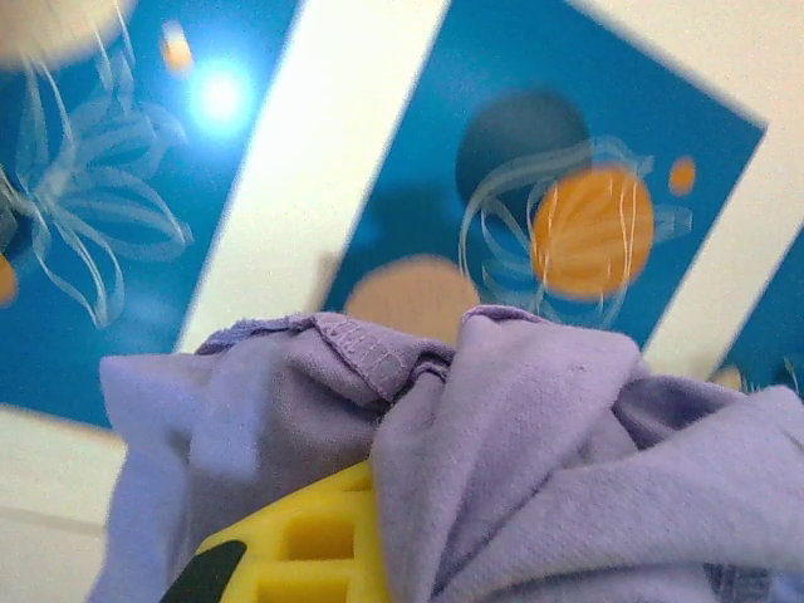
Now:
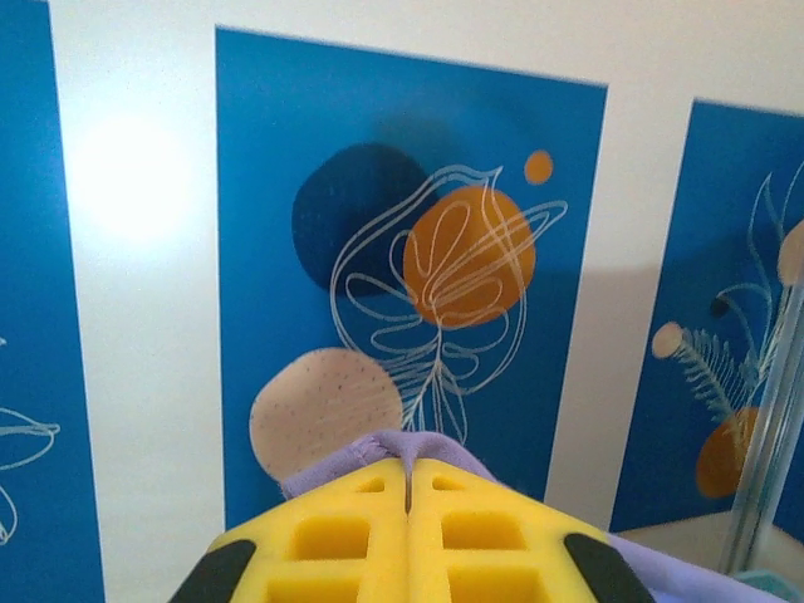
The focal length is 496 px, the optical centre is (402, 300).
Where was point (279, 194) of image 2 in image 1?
[465, 99]
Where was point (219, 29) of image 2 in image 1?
out of view
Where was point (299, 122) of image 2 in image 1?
[508, 43]
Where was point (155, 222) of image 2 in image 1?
[353, 78]
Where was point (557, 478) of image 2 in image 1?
hidden
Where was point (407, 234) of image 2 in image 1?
[551, 183]
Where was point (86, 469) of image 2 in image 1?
[193, 278]
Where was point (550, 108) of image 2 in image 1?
[713, 124]
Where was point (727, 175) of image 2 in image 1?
out of view
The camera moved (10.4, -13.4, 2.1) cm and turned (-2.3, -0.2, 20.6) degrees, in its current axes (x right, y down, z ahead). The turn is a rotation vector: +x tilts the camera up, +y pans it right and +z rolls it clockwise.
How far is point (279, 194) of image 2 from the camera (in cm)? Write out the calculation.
Match in image 1: (465, 99)
Lens distortion: small
With the camera's turn undone = (465, 99) rotated by (2.3, 0.2, -20.6) degrees = (388, 66)
Parallax in y = 66 - 194 = -128 px
Pixels from centre = 66 - 300 = -234 px
Depth = (focal length * move down - pixels from centre * move ahead) / parallax = (496 * (-13.4) - (-234) * 2.1) / (-128) = (-6646.4 - (-491.4)) / (-128) = -6155 / (-128) = 48.1 cm
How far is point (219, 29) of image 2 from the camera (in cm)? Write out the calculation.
Match in image 1: out of view, so can't triangulate
Depth by eye: about 42.6 cm
